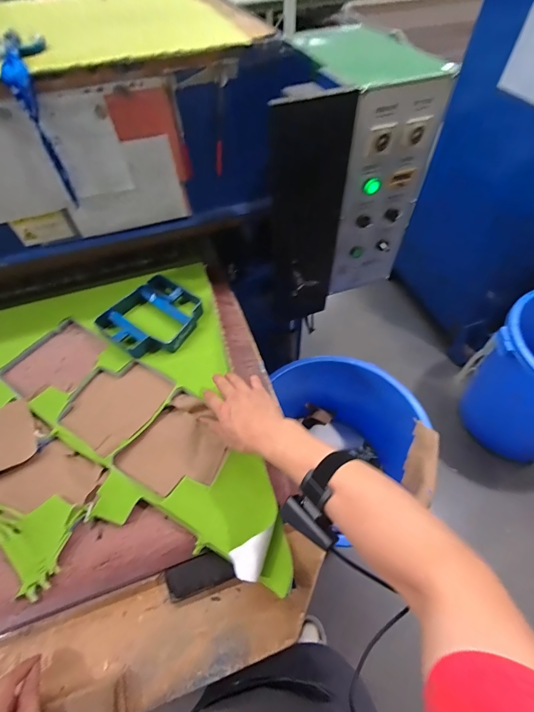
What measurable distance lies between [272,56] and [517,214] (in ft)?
4.089

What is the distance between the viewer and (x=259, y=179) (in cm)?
72.6

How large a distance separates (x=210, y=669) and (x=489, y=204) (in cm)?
171.9

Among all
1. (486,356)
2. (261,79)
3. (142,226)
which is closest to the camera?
(261,79)

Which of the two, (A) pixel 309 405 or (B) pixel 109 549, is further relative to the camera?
(A) pixel 309 405

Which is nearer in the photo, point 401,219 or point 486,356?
point 401,219

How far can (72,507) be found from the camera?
49.1cm

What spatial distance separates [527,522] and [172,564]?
4.987 feet

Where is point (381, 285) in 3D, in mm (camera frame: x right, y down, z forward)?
(677, -419, 1944)

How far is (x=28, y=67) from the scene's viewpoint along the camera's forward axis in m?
0.462

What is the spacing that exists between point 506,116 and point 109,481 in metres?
1.707

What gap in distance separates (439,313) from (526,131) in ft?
2.764

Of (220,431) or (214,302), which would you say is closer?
(220,431)

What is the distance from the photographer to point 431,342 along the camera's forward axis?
185.9cm

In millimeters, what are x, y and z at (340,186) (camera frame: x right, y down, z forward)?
(144, -334, 648)

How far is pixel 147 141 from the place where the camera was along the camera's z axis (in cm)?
57.5

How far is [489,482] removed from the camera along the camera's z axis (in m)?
1.412

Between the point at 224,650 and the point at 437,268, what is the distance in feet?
5.905

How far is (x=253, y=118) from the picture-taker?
624mm

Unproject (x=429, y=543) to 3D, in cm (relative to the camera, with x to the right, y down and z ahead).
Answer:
(13.7, 15.8, 27.8)

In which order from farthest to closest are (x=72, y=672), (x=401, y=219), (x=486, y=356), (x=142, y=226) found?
(x=486, y=356) → (x=401, y=219) → (x=142, y=226) → (x=72, y=672)

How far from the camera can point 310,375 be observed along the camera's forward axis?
115.7cm

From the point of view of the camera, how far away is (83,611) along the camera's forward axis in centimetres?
45.7
